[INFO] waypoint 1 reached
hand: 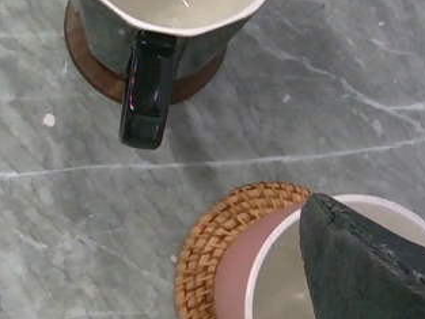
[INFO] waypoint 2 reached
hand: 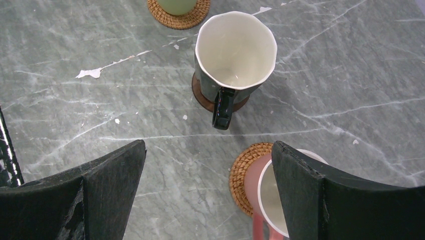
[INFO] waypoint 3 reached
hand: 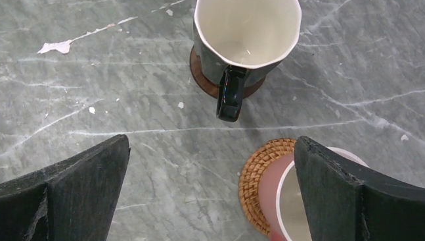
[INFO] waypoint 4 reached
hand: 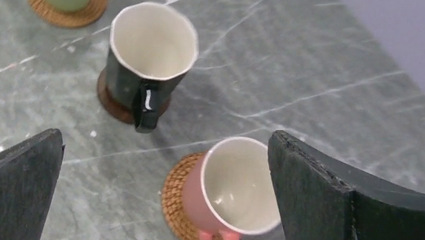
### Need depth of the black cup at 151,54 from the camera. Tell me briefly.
Approximately 37.9 centimeters.

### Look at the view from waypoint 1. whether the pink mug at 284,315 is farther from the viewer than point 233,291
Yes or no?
yes

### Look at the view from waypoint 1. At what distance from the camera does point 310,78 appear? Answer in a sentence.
I'd estimate 33.9 centimeters.

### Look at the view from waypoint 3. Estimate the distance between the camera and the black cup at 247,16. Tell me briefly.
Estimated at 26.0 centimeters.

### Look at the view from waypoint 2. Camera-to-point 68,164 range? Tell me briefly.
Maybe 28.8 centimeters.

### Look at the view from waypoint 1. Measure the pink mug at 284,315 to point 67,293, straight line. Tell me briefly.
11.3 centimeters

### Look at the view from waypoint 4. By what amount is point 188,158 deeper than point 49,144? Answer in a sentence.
Point 188,158 sits 28.1 centimeters further back.

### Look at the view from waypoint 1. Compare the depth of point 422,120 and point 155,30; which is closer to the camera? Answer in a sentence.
It looks like point 155,30 is nearer.

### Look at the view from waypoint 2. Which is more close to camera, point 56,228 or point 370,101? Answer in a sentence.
Point 56,228 is the nearer one.

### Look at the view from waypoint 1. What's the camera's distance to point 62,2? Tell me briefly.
Somewhere near 31.6 centimeters.

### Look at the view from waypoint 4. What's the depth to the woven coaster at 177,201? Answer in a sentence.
The depth is 38.7 centimeters.

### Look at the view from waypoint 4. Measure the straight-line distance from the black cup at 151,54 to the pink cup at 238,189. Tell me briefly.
~17.0 centimeters

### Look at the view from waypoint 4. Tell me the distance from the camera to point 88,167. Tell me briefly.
37.1 centimeters.

